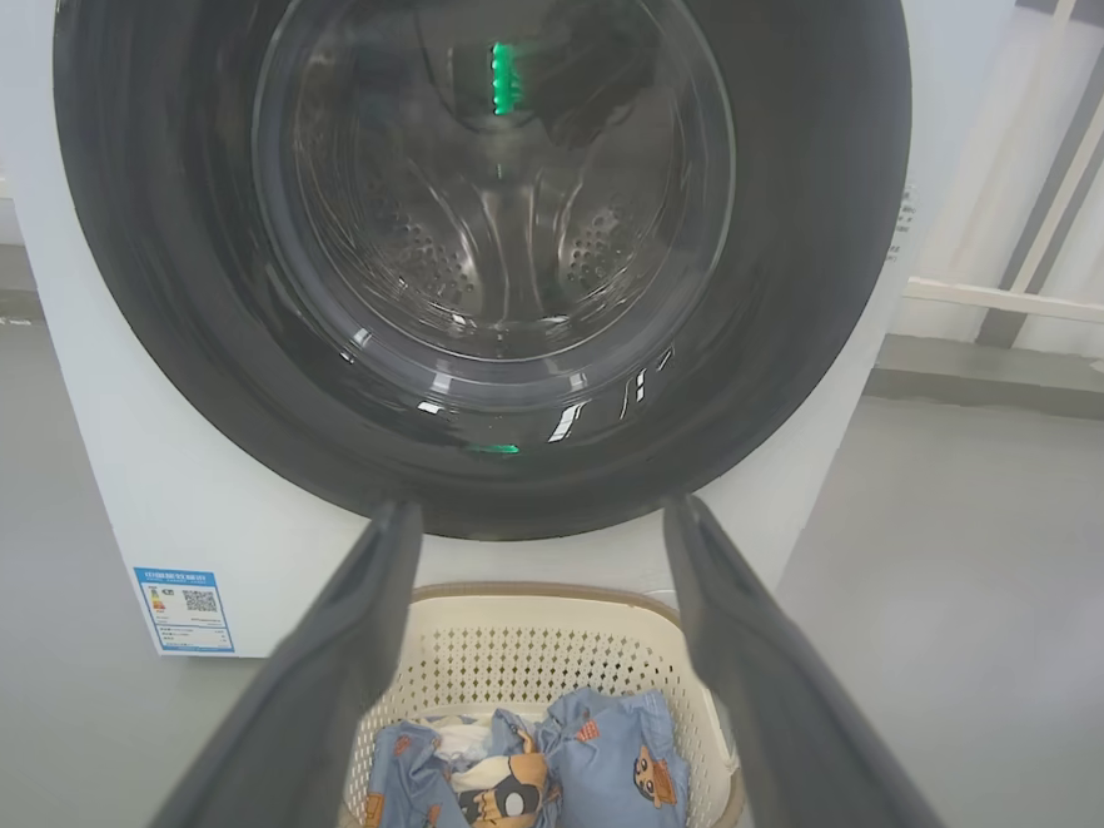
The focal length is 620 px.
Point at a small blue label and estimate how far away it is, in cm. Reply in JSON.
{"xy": [184, 604], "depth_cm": 54.5}
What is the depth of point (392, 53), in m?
0.363
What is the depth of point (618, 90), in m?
0.384
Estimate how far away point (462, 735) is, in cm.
51.6
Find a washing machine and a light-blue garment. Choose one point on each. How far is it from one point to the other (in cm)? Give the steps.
Washing machine: pixel (462, 216), depth: about 43.5 cm
Light-blue garment: pixel (606, 745), depth: about 47.7 cm
Offset in the image plane: about 41.0 cm
Depth offset = 47.7 - 43.5 = 4.2 cm
Straight-line distance = sqrt(offset in the image plane^2 + depth offset^2) = sqrt(41.0^2 + 4.2^2) = 41.2 cm
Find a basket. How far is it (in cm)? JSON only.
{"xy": [512, 645], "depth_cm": 58.1}
